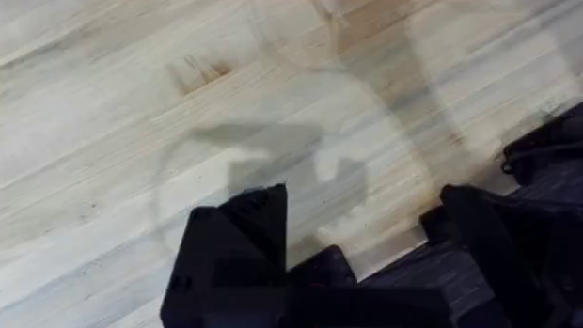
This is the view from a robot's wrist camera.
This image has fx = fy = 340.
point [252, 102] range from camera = 0.482 meters.
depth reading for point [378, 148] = 0.509 meters.
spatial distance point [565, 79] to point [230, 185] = 0.545 meters.
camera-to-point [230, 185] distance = 0.483 meters.
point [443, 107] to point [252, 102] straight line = 0.286 meters.
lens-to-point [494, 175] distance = 0.536 meters.
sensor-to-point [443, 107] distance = 0.521 meters.
